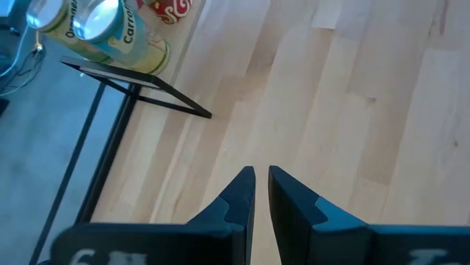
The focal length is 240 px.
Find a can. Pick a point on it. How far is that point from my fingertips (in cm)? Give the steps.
Where the fingertips would meet: pixel (259, 176), depth ≈ 11.0 cm
Can: pixel (110, 26), depth ≈ 26.4 cm
Ahead = object depth - fingertip depth = 26.4 - 11.0 = 15.4 cm
Right of the fingertips ≈ -15.2 cm
Down from the fingertips ≈ -14.0 cm
Total distance = sqrt(ahead^2 + right^2 + down^2) = sqrt(15.4^2 + (-15.2)^2 + (-14.0)^2) = 25.8 cm
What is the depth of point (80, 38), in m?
0.274
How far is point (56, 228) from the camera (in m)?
1.638
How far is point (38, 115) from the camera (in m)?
1.993
